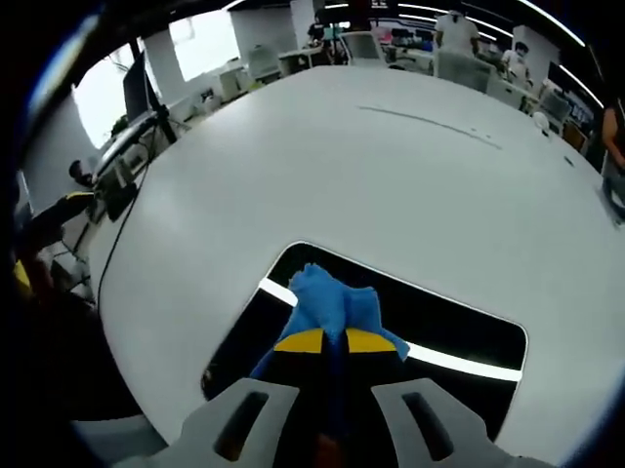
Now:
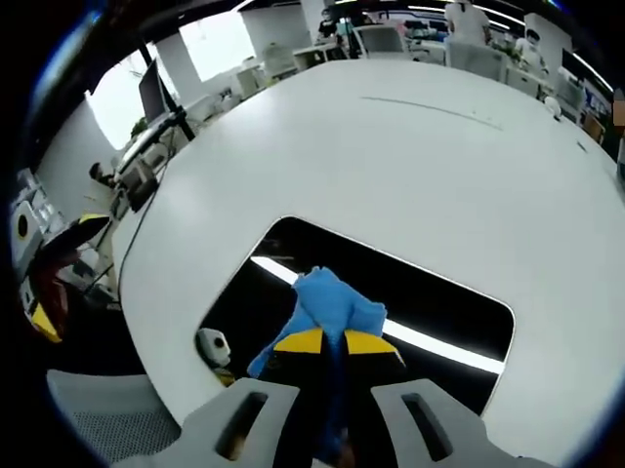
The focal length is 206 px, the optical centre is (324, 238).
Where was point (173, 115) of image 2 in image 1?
[155, 114]
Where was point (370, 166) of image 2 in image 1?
[374, 181]
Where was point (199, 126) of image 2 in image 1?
[179, 127]
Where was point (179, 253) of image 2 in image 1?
[163, 273]
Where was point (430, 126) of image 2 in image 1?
[427, 140]
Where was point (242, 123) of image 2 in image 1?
[228, 127]
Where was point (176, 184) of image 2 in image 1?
[156, 192]
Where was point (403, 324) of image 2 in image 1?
[425, 347]
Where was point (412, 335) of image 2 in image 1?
[433, 358]
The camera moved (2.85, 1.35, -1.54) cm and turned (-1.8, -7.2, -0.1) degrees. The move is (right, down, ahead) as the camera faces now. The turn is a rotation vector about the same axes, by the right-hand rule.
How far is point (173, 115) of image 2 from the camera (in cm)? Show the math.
Match in image 1: (155, 114)
Lens distortion: too large to triangulate
Estimated depth ~ 45.5 cm
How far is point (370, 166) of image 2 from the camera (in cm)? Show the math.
Match in image 1: (374, 181)
Lens distortion: small
Without the rotation = (374, 181) rotated by (1.8, 7.2, 0.1) degrees = (403, 172)
Shift in x = 403 - 370 = 33 px
Pixels from centre = 403 - 324 = 79 px
Depth = (focal length * move right - pixels from centre * move ahead) / shift = (206 * 2.85 - 79 * (-1.54)) / 33 = (587.1 - (-121.66)) / 33 = 708.76 / 33 = 21.5 cm
